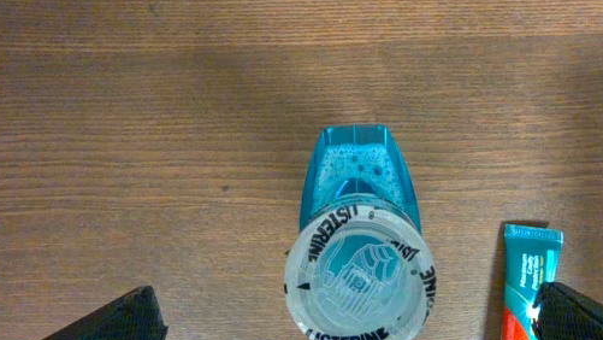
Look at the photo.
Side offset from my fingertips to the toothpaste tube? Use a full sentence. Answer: The side offset from the fingertips to the toothpaste tube works out to 4.4 inches right.
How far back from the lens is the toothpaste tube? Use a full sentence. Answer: From the lens, the toothpaste tube is about 9.5 inches away.
